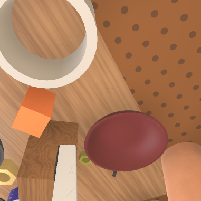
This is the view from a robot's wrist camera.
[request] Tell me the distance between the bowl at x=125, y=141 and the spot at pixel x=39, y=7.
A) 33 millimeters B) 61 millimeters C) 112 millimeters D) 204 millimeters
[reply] D
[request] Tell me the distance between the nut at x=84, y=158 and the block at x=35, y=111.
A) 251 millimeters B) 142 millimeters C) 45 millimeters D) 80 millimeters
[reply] B
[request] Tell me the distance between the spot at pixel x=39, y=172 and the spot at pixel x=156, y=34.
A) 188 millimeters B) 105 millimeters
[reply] A
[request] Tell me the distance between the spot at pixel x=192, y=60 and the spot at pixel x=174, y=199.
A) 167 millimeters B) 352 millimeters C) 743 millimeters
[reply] A
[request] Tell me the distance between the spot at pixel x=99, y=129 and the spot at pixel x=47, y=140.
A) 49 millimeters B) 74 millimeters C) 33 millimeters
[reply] B
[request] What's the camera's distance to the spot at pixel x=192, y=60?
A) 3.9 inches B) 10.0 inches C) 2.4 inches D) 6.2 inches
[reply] B
